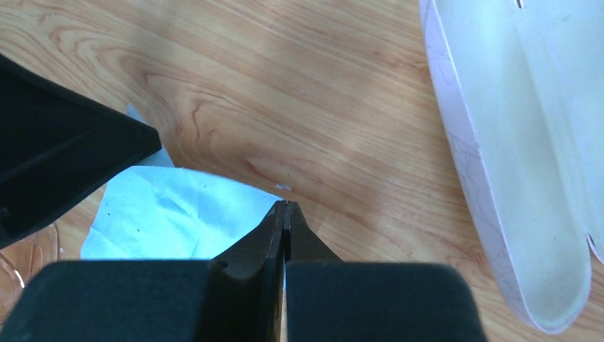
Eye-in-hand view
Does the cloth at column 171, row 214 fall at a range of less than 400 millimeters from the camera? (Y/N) Y
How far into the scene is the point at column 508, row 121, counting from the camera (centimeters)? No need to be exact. 15
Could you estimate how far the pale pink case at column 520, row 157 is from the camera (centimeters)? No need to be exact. 15
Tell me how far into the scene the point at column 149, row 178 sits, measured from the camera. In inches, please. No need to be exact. 7
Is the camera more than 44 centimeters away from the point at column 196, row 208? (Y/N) N
